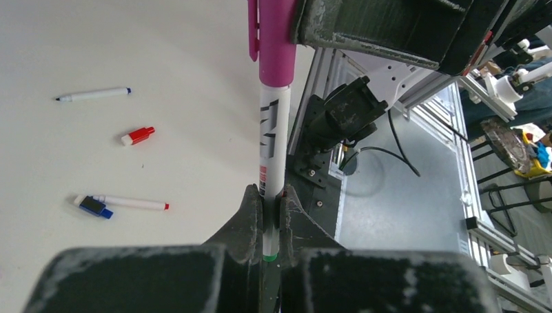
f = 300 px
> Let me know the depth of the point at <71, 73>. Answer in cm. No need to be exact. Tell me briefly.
Depth: 38 centimeters.
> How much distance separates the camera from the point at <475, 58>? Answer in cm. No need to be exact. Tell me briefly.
I'd say 13 centimeters.
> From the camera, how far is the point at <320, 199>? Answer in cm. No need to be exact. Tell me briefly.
I'd say 50 centimeters.
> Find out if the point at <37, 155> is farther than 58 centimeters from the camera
no
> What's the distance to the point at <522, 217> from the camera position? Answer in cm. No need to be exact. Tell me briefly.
275 centimeters, roughly.
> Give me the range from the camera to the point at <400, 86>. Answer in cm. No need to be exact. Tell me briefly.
Close to 44 centimeters.
